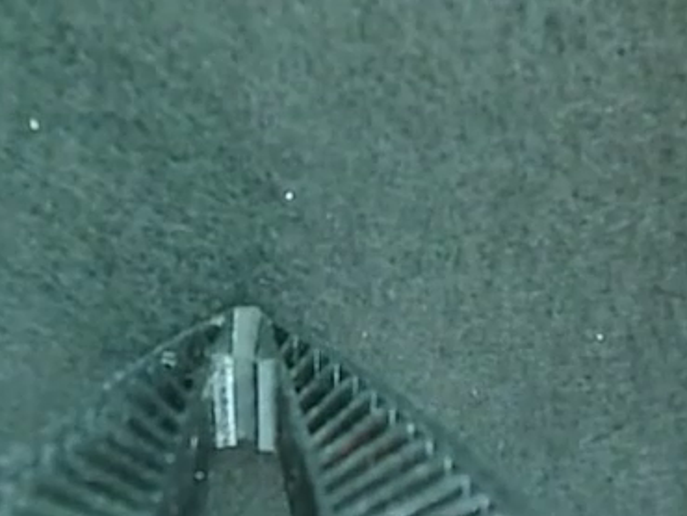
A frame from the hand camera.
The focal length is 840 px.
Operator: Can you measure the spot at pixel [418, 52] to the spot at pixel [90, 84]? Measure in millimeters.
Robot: 56 millimeters
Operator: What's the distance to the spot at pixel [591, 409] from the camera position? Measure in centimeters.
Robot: 16.0 centimeters
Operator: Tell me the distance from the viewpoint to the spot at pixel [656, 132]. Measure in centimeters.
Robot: 14.9 centimeters
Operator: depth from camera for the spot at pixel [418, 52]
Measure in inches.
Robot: 5.6 inches
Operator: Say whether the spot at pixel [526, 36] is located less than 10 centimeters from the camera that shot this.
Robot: no
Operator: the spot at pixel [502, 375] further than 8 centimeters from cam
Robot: yes
